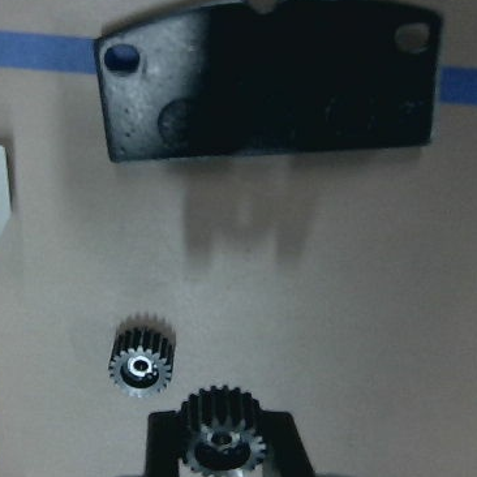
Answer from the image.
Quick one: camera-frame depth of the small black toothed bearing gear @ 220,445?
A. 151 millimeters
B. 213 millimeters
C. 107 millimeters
A
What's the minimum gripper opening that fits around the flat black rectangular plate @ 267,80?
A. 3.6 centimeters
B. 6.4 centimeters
A
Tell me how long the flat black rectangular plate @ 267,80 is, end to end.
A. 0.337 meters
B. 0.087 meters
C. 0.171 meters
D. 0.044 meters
B
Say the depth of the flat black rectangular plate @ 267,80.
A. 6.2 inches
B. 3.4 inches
A
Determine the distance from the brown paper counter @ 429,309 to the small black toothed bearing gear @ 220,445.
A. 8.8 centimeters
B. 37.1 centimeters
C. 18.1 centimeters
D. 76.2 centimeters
A
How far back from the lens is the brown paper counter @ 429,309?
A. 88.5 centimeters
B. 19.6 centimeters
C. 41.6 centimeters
B
